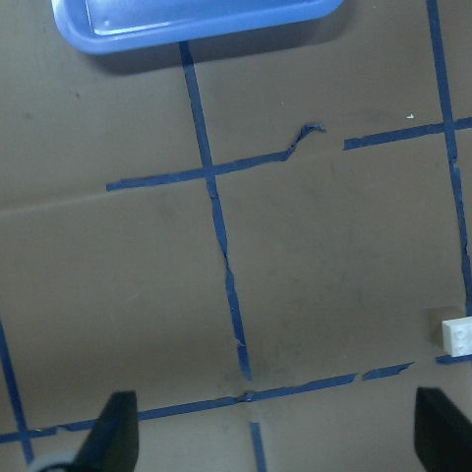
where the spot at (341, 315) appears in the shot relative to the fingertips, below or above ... above
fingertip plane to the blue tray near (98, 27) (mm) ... 297
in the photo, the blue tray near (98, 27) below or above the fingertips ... above
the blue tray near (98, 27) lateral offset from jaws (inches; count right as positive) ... -5.8
